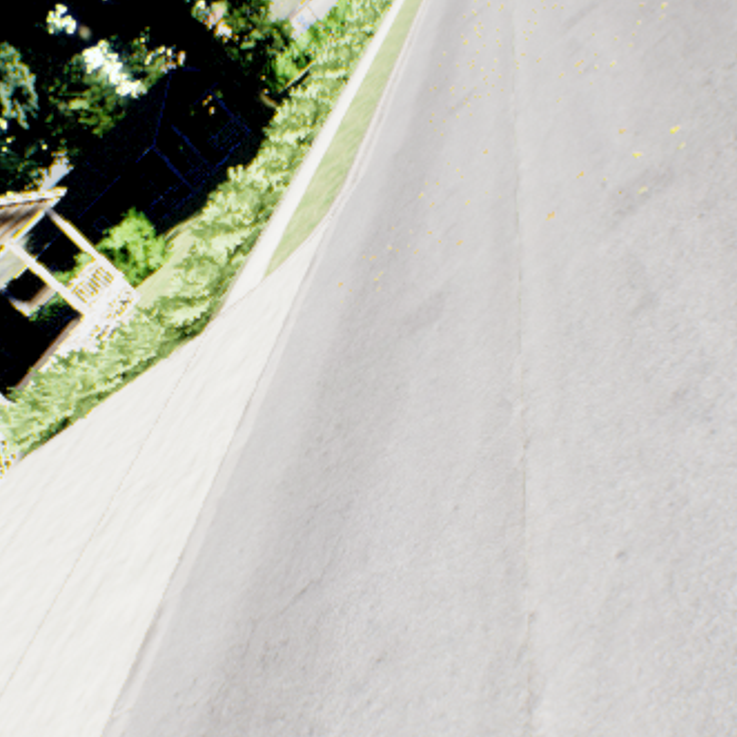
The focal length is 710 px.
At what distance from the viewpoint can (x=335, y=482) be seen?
24.5 ft

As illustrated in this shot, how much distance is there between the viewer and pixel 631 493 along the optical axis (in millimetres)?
4809

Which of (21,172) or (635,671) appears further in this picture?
(21,172)

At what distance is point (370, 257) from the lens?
39.0 feet

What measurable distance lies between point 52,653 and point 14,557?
5.21m

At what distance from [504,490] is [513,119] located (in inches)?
328

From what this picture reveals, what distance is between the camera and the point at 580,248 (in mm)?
7559

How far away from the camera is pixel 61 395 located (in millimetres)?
17905

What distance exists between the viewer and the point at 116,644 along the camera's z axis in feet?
26.6

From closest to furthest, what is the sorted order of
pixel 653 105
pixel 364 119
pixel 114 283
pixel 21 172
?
pixel 653 105 < pixel 364 119 < pixel 114 283 < pixel 21 172

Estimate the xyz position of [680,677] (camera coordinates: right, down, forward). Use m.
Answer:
(1.62, 1.61, 3.74)

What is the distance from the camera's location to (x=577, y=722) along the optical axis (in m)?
3.93

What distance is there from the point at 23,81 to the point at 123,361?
15932 mm

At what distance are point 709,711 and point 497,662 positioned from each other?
1.34 metres

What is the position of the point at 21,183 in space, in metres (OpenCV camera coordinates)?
(-25.62, -13.60, 51.84)

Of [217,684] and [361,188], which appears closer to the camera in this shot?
[217,684]

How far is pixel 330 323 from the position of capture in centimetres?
1093

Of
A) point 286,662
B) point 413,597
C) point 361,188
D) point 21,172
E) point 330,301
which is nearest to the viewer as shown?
point 413,597

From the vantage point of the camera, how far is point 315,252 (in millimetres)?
14442

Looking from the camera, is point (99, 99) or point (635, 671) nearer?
point (635, 671)

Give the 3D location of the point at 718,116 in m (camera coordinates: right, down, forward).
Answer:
(3.66, -2.64, 7.57)

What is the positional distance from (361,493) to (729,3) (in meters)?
8.06

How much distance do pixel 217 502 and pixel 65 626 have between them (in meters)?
2.78
